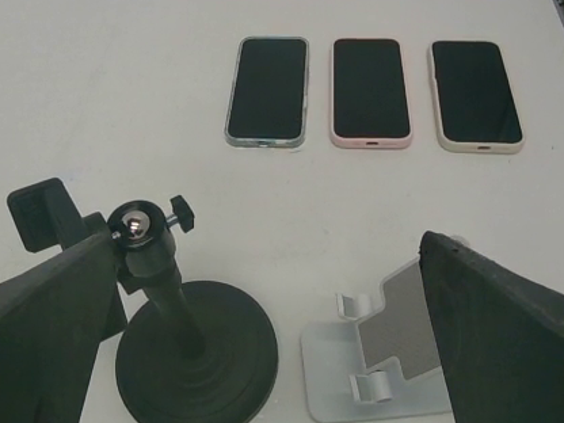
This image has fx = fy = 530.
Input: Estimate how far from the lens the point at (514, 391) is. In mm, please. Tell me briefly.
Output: The estimated depth of the point at (514, 391) from the camera is 94 millimeters.
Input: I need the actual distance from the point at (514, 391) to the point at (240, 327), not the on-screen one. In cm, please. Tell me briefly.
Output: Measured point to point, the point at (514, 391) and the point at (240, 327) are 29.4 centimeters apart.
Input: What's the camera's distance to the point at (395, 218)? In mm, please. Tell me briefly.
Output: The camera is separated from the point at (395, 218) by 440 millimeters.
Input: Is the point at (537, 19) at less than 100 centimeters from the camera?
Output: yes
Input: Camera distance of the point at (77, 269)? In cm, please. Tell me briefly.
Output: The point at (77, 269) appears at a camera distance of 12.2 centimeters.
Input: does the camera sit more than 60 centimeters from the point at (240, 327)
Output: no
